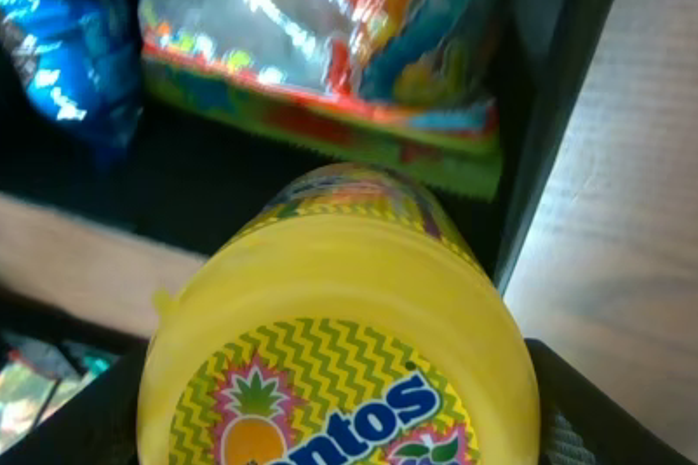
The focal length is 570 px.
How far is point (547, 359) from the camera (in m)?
0.089
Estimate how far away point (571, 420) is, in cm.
7.5
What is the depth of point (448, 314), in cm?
6.9
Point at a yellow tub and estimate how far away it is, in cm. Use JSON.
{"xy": [338, 373], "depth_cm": 6.5}
